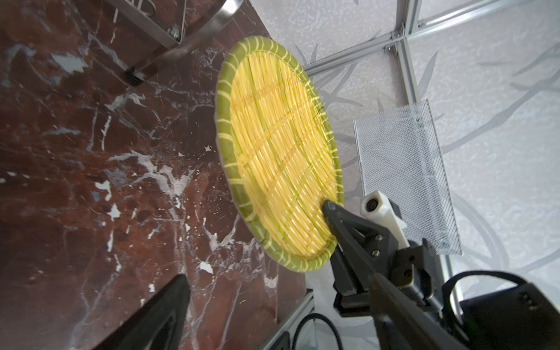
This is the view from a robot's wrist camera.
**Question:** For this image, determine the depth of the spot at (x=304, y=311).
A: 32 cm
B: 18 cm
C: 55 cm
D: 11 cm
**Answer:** C

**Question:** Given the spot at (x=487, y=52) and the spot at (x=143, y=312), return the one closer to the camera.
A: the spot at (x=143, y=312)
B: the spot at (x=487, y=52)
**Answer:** A

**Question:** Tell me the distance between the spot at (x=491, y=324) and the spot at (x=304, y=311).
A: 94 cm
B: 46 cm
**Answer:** B

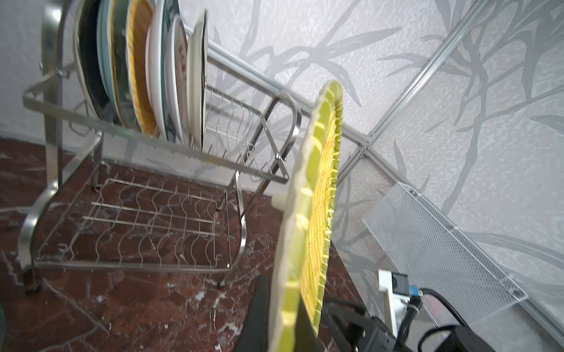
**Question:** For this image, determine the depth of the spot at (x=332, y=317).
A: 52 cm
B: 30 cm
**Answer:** B

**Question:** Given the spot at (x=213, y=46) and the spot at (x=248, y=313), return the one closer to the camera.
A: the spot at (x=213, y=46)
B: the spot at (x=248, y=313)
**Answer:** B

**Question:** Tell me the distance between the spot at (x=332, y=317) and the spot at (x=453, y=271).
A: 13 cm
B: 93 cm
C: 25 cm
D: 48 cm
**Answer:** D

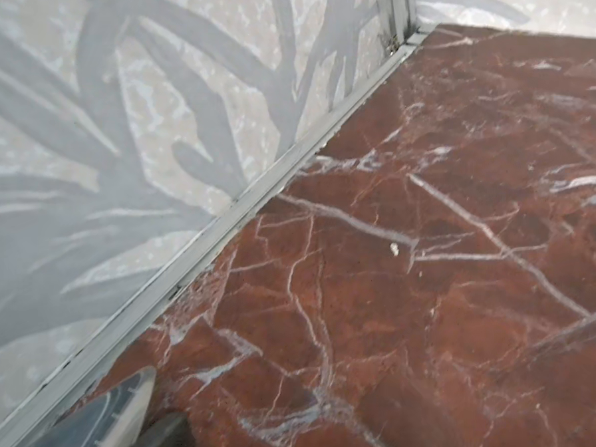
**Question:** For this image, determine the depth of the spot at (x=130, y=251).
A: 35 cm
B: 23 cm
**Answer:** A

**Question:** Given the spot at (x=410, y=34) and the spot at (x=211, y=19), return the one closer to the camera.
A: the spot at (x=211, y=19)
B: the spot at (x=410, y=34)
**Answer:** A

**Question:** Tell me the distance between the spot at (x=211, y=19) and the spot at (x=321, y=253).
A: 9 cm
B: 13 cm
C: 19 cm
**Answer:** C

